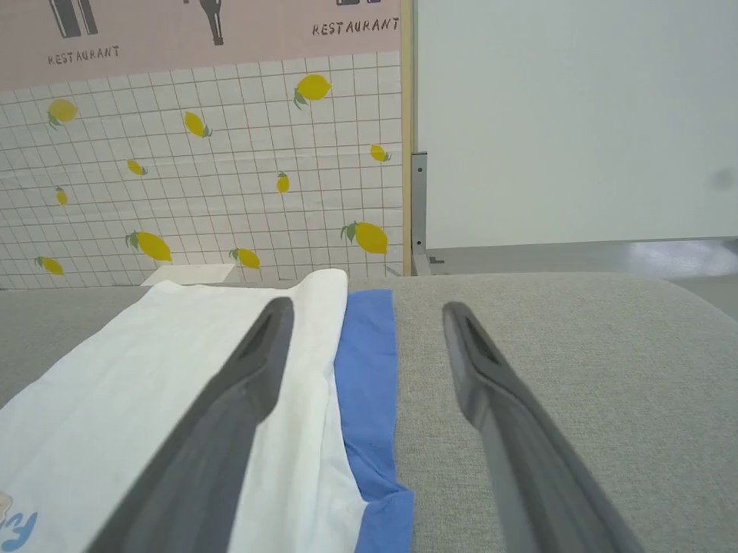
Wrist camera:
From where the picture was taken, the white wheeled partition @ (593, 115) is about 971 millimeters away.
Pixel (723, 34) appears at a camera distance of 869 millimeters.
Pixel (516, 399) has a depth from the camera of 76 millimeters.
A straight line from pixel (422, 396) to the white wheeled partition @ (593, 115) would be 995 millimeters long.
